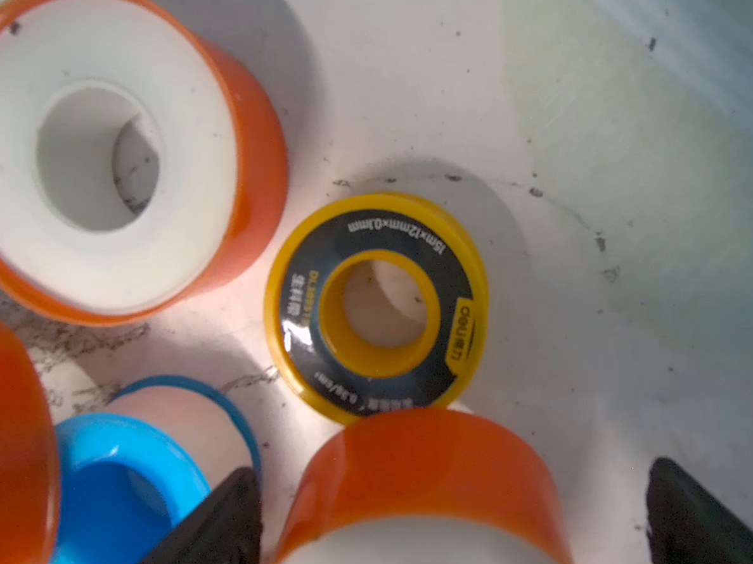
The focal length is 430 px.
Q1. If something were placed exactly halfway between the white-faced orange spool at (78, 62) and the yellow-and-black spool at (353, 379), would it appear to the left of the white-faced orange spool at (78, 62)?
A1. no

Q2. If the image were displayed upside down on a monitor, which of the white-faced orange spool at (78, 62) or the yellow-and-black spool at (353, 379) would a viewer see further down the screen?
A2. the white-faced orange spool

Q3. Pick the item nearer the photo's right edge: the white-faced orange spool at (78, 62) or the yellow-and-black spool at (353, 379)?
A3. the yellow-and-black spool

